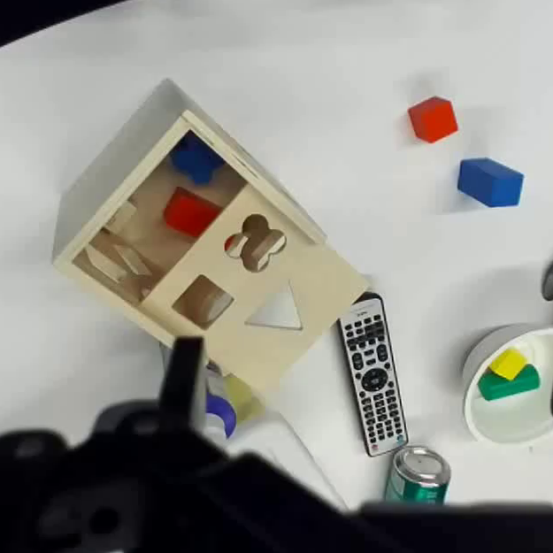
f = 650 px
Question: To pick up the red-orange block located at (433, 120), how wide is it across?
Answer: 1.5 in.

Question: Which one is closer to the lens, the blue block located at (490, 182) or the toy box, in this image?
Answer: The toy box.

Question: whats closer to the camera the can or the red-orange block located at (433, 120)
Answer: The red-orange block.

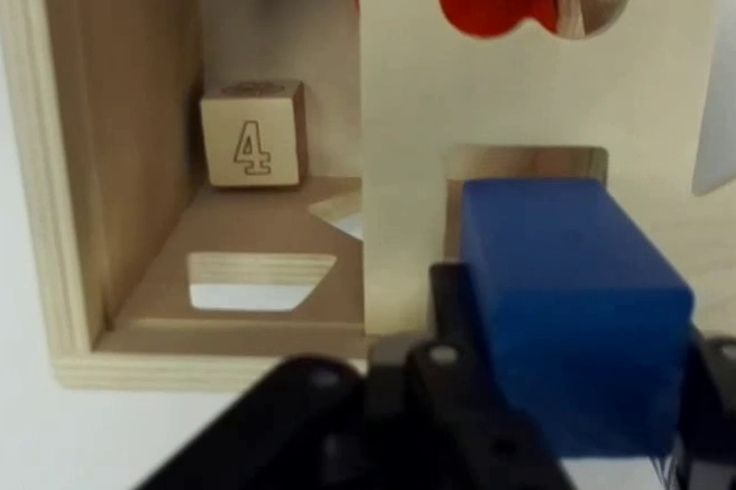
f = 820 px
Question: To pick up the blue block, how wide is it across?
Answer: 1.2 in.

